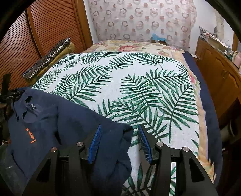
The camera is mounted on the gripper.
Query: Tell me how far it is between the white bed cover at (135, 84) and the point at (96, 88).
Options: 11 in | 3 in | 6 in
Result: 3 in
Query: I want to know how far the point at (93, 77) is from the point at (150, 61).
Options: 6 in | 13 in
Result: 6 in
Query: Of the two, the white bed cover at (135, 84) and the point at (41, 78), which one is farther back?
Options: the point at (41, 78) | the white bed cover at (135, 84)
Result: the point at (41, 78)
